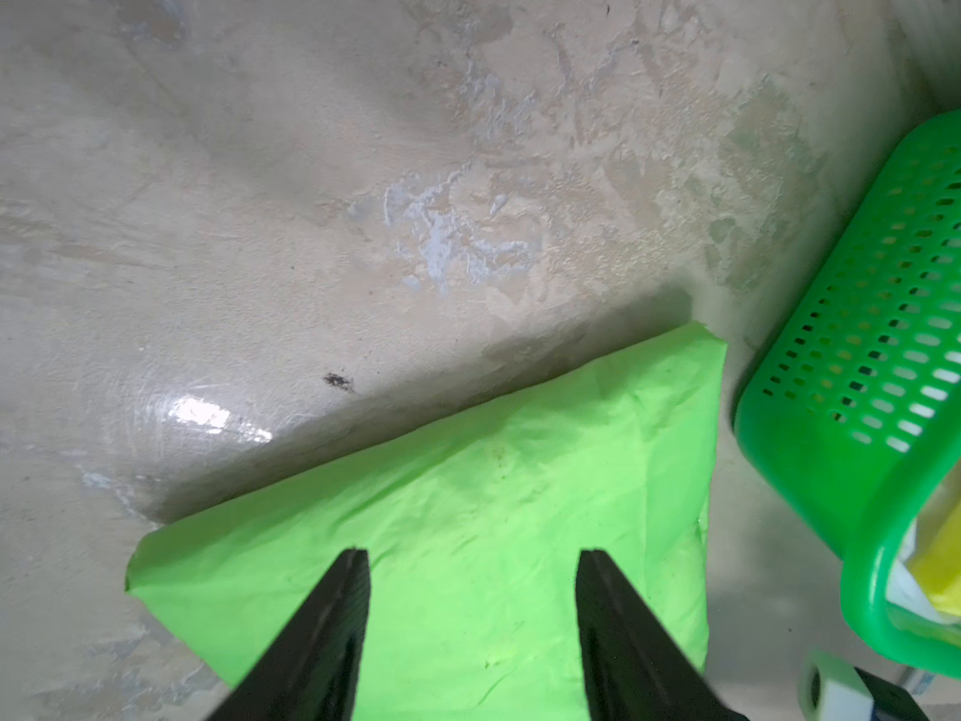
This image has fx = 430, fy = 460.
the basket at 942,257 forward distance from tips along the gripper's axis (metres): 0.115
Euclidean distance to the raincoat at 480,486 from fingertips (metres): 0.075
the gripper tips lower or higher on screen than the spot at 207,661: higher
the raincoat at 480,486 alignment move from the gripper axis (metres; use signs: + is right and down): [-0.001, +0.040]
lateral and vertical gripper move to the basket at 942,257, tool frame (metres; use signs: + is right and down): [+0.199, -0.032]
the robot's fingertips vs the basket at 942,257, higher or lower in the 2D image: lower
